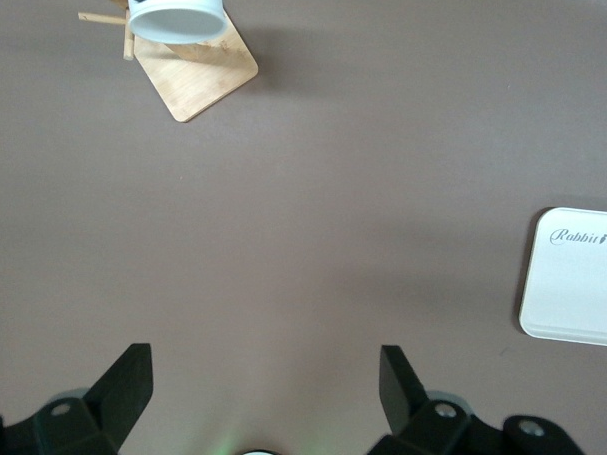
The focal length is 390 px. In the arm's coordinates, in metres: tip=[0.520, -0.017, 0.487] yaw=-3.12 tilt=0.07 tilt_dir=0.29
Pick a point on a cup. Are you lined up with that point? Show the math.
Cup: at (174, 9)
Spot straight below the gripper: (304, 224)
Gap right in the image ≈ -0.102 m
Gap up in the image ≈ 0.230 m
Image right, in the arm's axes = (cos(yaw), sin(yaw)) = (cos(-3.12), sin(-3.12)) = (-1.000, -0.022)
Image up, in the arm's axes = (-sin(yaw), cos(yaw)) = (0.022, -1.000)
Move = gap right × image right + gap up × image up = -0.102 × (-1.000, -0.022) + 0.230 × (0.022, -1.000) = (0.107, -0.228) m
Target = tip + move = (0.520, -0.017) + (0.107, -0.228) = (0.627, -0.245) m
Distance to move = √(0.107² + (-0.228)²) = 0.252 m
Lined up (within 0.02 m)? 0.252 ≥ 0.02, so no
